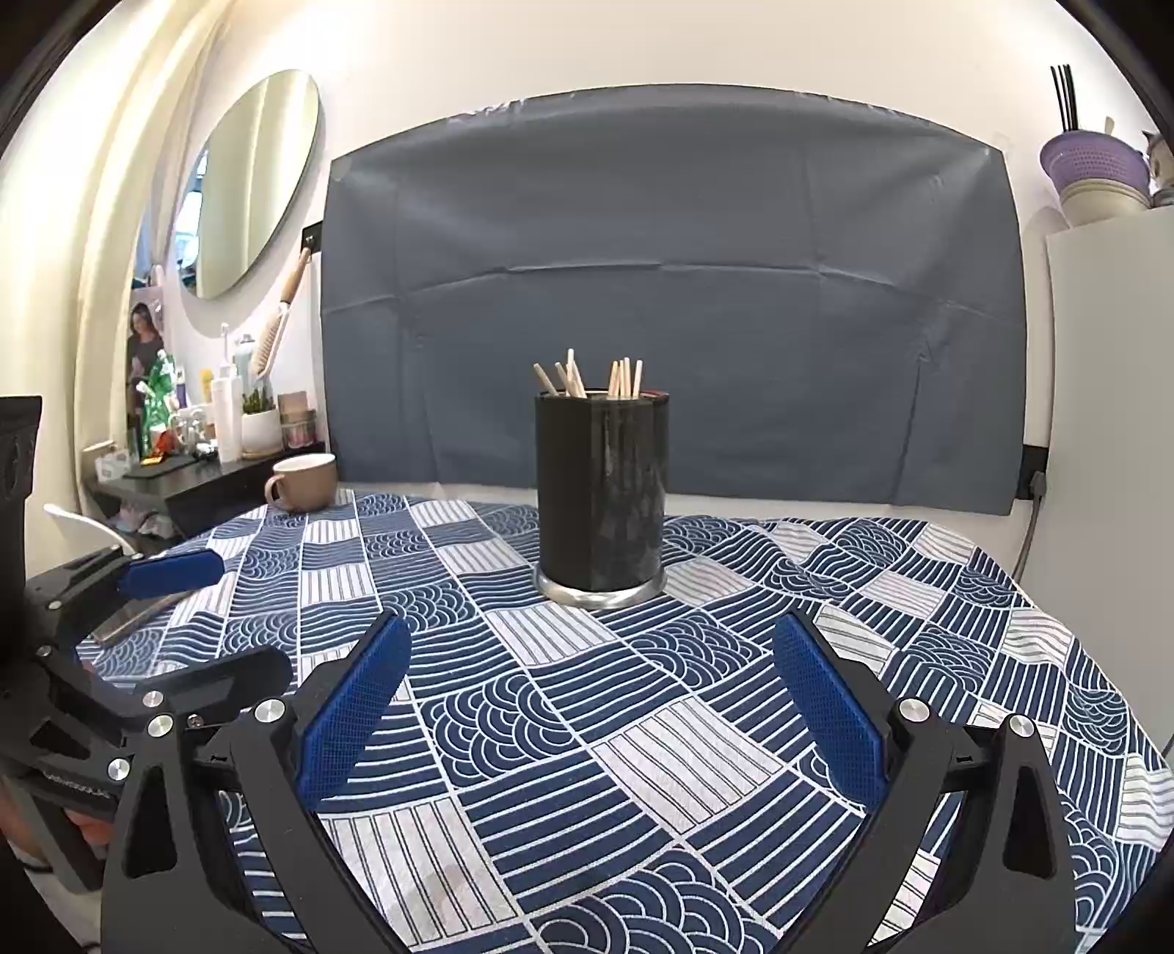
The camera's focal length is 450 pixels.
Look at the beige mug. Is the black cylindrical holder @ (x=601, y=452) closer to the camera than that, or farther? closer
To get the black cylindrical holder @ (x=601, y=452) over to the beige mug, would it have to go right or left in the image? left
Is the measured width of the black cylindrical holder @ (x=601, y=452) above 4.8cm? Yes.
